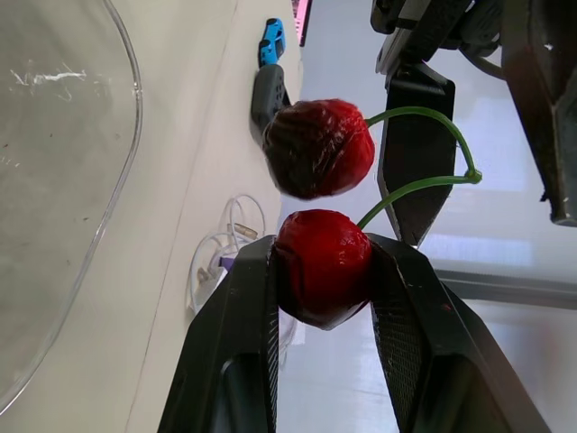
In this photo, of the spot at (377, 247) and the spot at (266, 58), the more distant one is the spot at (266, 58).
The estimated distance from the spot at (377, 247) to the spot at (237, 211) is 42.0 centimetres.
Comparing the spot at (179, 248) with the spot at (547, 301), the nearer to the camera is the spot at (179, 248).
